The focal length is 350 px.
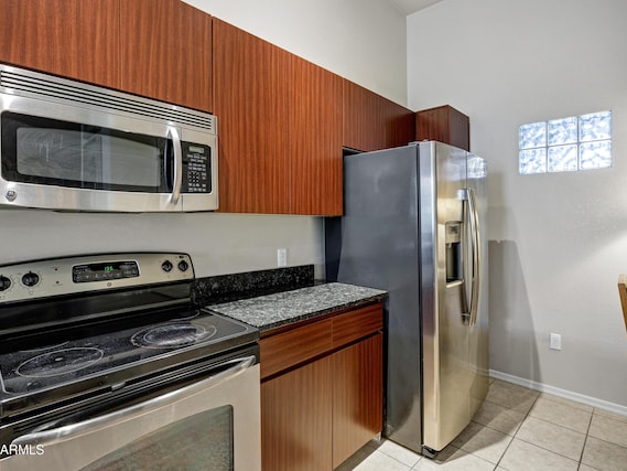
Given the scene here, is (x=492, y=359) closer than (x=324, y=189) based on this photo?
No

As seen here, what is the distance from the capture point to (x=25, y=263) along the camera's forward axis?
52.0 inches

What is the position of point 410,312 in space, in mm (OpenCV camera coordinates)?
(561, 446, 2004)

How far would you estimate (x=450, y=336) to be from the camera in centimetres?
200

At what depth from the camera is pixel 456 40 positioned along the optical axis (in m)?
3.10

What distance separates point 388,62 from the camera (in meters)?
3.22

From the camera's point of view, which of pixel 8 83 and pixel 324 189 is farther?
pixel 324 189

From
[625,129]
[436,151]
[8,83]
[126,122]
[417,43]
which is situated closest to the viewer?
[8,83]

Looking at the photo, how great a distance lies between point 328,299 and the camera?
1897 millimetres

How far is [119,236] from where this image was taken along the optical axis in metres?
1.61

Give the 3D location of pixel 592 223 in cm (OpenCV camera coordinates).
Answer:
(200, -9, 247)

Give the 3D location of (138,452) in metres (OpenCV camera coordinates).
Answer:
(-0.53, 0.66, 1.06)

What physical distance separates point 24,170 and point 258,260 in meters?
1.26

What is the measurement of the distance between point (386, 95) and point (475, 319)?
2111 millimetres

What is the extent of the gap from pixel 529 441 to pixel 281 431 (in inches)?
64.3

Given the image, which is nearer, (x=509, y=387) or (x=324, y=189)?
(x=324, y=189)

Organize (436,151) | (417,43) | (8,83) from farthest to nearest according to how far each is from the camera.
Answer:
(417,43) > (436,151) > (8,83)

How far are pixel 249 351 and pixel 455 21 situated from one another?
10.8 feet

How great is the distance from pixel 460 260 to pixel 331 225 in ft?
2.85

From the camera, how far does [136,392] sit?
3.45 ft

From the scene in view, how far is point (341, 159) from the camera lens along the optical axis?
2236 millimetres

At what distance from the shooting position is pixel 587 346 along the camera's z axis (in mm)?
2514

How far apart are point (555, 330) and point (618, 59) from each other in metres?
1.97
